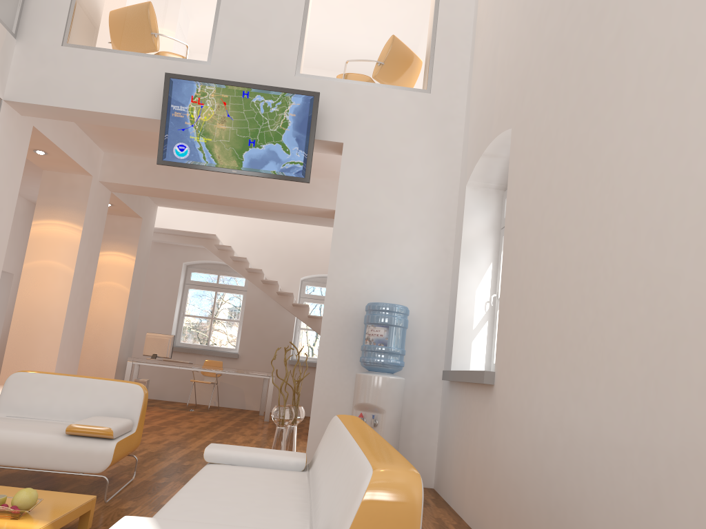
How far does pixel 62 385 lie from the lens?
4.12m

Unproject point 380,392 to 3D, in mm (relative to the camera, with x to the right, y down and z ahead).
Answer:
(223, 1029, 4892)

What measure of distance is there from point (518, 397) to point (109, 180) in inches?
257

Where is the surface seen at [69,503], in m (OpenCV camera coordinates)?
(-1.32, 1.11, 2.84)

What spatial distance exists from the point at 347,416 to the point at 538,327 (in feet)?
3.63

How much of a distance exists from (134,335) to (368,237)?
6.25 m

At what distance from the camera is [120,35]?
19.0 feet

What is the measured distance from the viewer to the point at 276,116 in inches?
217

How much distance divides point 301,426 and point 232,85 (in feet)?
18.9

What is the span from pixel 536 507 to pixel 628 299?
1.21 m

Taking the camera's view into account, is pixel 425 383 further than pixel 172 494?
Yes

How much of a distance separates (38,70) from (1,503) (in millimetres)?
4444

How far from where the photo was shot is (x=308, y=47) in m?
5.89

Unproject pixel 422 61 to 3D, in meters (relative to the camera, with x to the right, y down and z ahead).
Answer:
(0.68, -1.97, 5.92)

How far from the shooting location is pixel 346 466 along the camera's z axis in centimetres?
201

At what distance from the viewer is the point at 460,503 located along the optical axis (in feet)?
14.0

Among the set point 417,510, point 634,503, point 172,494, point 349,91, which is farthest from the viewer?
point 349,91

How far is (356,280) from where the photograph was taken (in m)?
5.50

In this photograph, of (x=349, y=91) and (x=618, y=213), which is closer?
(x=618, y=213)

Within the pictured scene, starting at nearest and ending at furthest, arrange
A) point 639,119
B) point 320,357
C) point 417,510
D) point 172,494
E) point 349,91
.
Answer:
point 417,510 → point 639,119 → point 172,494 → point 320,357 → point 349,91

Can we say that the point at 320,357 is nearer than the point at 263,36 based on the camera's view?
Yes

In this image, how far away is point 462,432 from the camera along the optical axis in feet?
14.6

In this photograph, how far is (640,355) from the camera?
2089 mm
